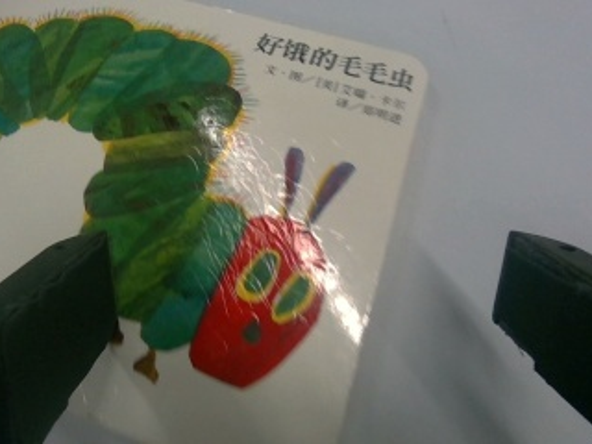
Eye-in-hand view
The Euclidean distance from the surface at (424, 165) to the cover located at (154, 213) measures 0.082 meters.
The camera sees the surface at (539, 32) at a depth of 0.149 meters.
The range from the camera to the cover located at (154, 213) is 0.106 meters.
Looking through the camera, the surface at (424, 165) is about 0.127 meters away.
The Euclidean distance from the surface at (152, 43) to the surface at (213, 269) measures 0.080 meters.
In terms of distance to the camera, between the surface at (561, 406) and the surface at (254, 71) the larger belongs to the surface at (254, 71).
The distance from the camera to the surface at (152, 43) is 0.128 meters.
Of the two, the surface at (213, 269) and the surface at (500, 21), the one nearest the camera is the surface at (213, 269).
